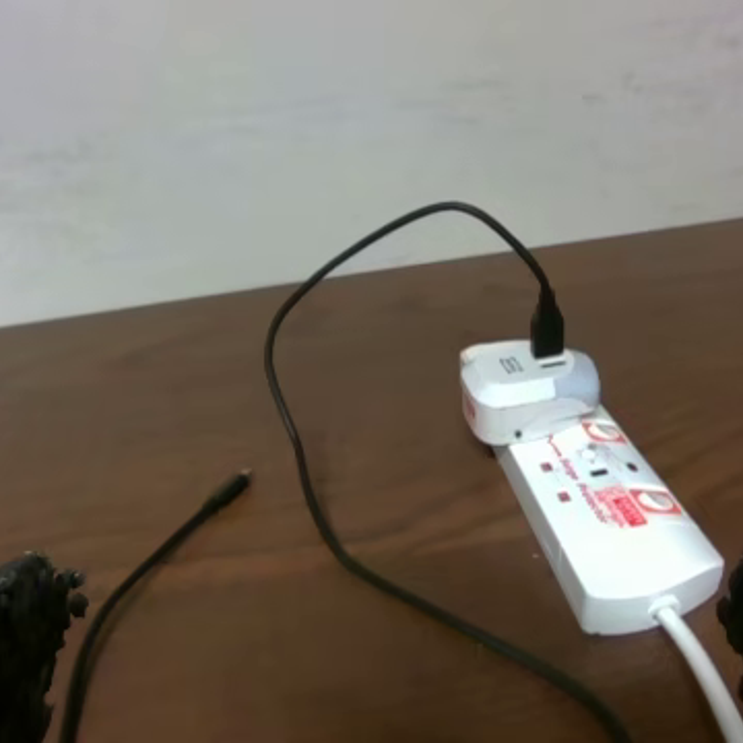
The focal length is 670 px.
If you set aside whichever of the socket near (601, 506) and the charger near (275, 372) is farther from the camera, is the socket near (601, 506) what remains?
Yes.
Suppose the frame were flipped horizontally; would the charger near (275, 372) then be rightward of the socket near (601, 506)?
Yes.
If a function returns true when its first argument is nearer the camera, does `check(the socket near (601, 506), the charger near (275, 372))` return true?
Yes.
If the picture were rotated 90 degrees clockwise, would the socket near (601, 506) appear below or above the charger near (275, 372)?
Below.
